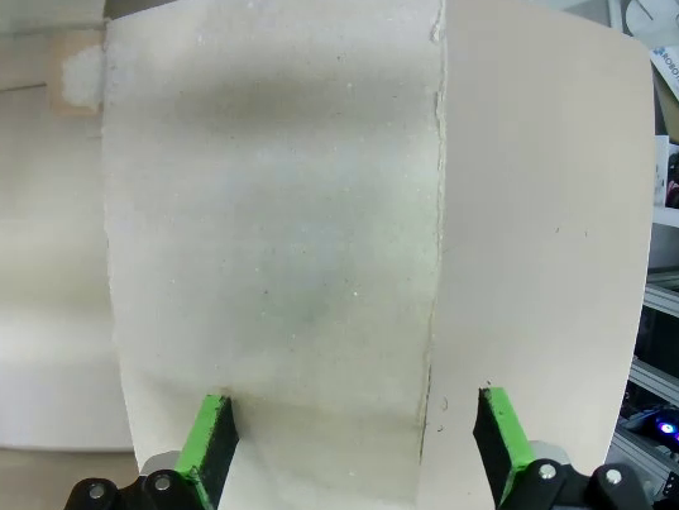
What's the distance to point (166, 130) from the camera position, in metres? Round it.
about 0.13 meters

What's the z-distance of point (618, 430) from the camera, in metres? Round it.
about 1.27 meters

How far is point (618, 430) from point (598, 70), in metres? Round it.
about 1.42 meters

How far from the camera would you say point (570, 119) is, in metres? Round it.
about 0.32 meters

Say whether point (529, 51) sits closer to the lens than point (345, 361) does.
no

